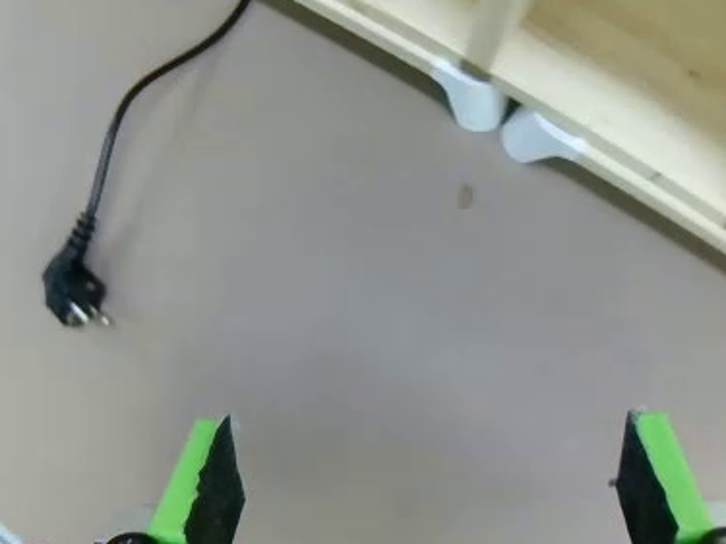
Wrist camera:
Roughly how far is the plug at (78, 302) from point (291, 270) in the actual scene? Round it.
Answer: 14 cm
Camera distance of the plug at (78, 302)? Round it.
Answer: 42 cm
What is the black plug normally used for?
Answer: Connecting a device to mains power
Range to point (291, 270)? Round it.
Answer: 44 cm
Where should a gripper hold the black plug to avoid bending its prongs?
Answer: By its black plastic body
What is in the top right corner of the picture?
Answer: It is part of a pale wooden structure, like a box or shelf, with two white pieces on its edge.
